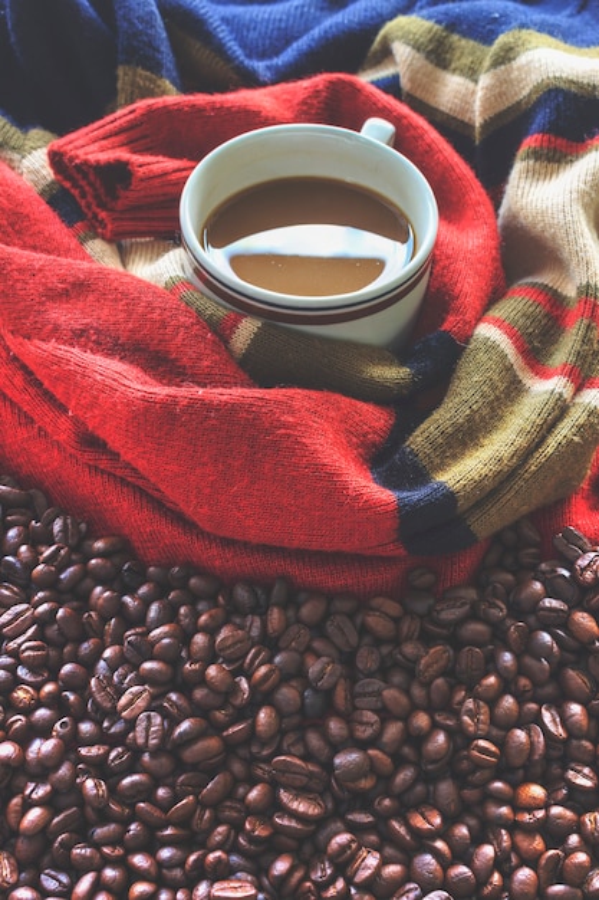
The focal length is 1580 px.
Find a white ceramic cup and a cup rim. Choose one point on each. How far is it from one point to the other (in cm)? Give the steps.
White ceramic cup: at (321, 161), depth ≈ 52.8 cm
Cup rim: at (295, 298), depth ≈ 48.3 cm
Offset in the image plane ≈ 5.1 cm
Depth offset = 52.8 − 48.3 = 4.5 cm
Distance = √(offset in the image plane² + depth offset²) = √(5.1² + 4.5²) = 6.8 cm
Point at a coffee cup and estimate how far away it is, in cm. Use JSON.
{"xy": [312, 230], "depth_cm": 51.1}
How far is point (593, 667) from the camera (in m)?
0.479
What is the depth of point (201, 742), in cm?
46.4
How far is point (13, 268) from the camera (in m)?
0.507
